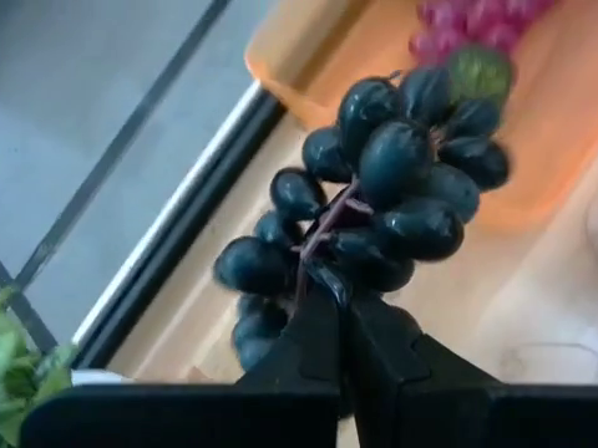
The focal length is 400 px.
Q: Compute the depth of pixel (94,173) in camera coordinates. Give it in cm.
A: 156.6 centimetres
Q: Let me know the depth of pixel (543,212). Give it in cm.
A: 22.0 centimetres
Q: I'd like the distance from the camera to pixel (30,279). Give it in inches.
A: 61.1 inches
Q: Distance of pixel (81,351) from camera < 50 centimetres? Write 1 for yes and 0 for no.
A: 1
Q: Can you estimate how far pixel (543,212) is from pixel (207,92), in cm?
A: 139.9 centimetres
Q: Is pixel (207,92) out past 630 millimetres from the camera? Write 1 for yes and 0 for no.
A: 1
